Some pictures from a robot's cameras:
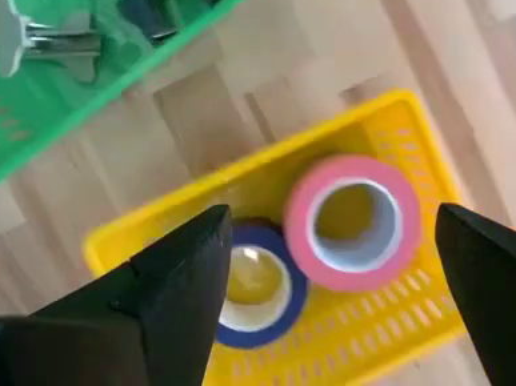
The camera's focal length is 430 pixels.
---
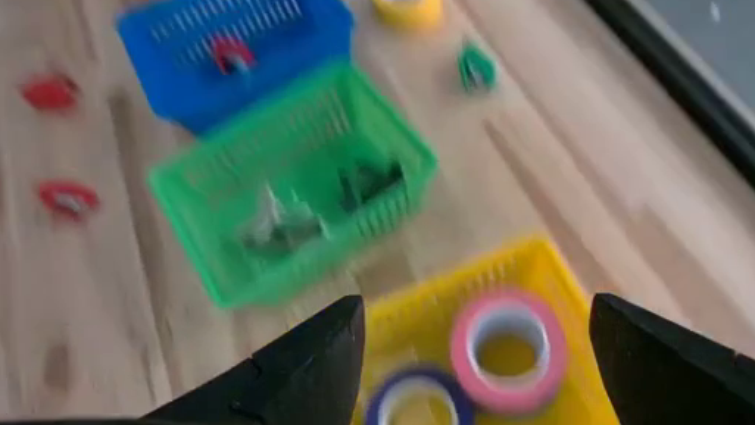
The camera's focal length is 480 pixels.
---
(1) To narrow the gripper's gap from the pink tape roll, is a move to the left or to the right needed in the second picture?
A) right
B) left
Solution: A)
